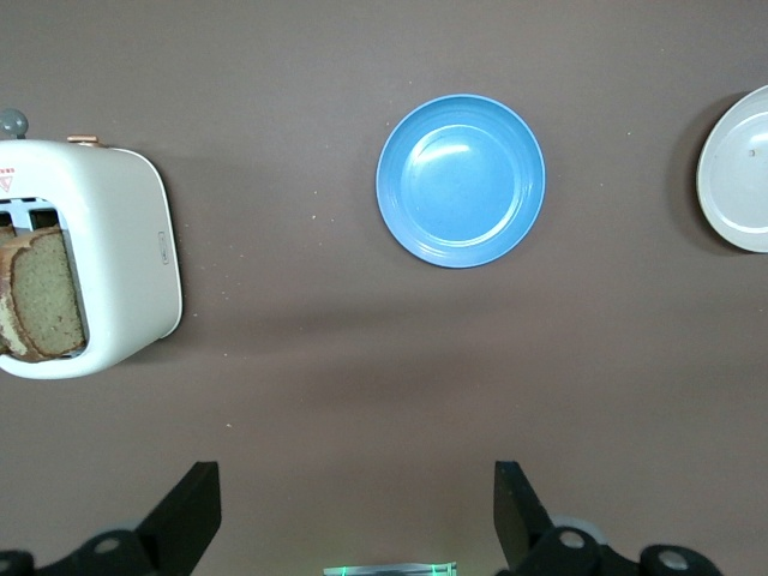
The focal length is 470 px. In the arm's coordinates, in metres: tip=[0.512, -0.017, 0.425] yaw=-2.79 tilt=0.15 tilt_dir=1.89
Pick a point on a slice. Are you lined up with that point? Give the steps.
Slice: at (41, 327)
Going straight down, the gripper lands at: (380, 261)
Error right in the image ≈ -0.279 m
Error up in the image ≈ -0.013 m
Image right, in the arm's axes = (cos(yaw), sin(yaw)) = (cos(-2.79), sin(-2.79)) = (-0.939, -0.344)
Image up, in the arm's axes = (-sin(yaw), cos(yaw)) = (0.344, -0.939)
Move = error right * image right + error up * image up = -0.279 * (-0.939, -0.344) + (-0.013) * (0.344, -0.939) = (0.258, 0.108) m
New position = tip + move = (0.512, -0.017) + (0.258, 0.108) = (0.770, 0.091) m
Length of the move = sqrt(0.258^2 + 0.108^2) = 0.280 m
Lined up (within 0.02 m)? 0.280 >= 0.02, so no
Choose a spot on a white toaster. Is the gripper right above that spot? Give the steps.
White toaster: at (105, 192)
Going straight down, the gripper lands at: (380, 261)
Error right in the image ≈ -0.257 m
Error up in the image ≈ 0.094 m
Image right, in the arm's axes = (cos(yaw), sin(yaw)) = (cos(-2.79), sin(-2.79)) = (-0.939, -0.344)
Image up, in the arm's axes = (-sin(yaw), cos(yaw)) = (0.344, -0.939)
Move = error right * image right + error up * image up = -0.257 * (-0.939, -0.344) + 0.094 * (0.344, -0.939) = (0.274, 0.000) m
New position = tip + move = (0.512, -0.017) + (0.274, 0.000) = (0.786, -0.017) m
Length of the move = sqrt(0.274^2 + 0.000^2) = 0.274 m
Lined up (within 0.02 m)? 0.274 >= 0.02, so no
